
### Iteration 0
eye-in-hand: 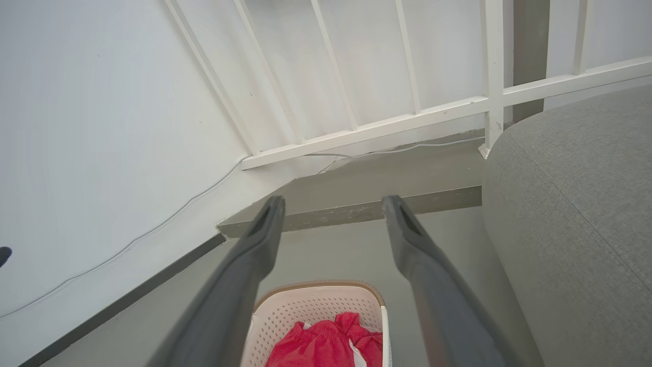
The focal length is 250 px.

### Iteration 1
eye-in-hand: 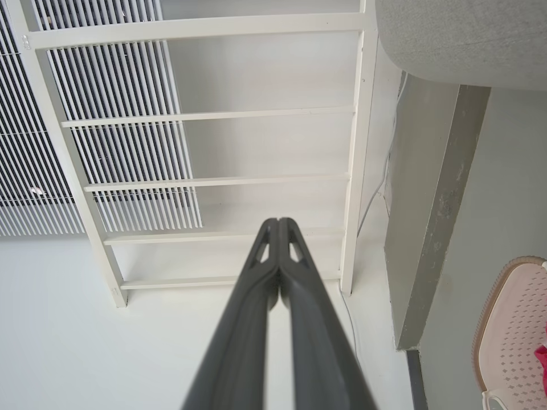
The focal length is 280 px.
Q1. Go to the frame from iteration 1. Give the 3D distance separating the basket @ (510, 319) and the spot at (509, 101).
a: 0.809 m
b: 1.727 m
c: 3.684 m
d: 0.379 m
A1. d: 0.379 m

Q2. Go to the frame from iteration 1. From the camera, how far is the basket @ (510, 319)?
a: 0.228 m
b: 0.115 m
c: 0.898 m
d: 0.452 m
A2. d: 0.452 m

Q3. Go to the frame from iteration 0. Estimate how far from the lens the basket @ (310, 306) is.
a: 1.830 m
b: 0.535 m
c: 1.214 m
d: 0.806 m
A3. b: 0.535 m

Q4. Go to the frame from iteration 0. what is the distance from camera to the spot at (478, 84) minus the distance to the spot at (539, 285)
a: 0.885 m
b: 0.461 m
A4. b: 0.461 m

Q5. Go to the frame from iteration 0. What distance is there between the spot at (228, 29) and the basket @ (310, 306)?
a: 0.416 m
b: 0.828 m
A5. b: 0.828 m

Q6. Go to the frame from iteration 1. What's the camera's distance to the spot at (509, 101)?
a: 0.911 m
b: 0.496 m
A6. b: 0.496 m

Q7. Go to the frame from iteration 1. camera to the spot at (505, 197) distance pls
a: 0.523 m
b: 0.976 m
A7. a: 0.523 m

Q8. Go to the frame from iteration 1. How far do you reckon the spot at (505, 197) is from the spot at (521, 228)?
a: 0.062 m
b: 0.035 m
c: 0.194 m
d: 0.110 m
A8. a: 0.062 m

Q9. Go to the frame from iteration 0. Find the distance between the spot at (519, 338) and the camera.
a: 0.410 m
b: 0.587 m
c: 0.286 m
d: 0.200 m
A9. a: 0.410 m

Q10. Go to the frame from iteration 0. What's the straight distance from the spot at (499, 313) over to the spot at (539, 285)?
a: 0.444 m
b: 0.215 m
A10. b: 0.215 m

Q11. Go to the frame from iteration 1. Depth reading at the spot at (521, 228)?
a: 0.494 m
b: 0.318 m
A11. a: 0.494 m

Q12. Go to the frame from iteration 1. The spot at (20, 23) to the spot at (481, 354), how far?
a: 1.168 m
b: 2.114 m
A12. a: 1.168 m

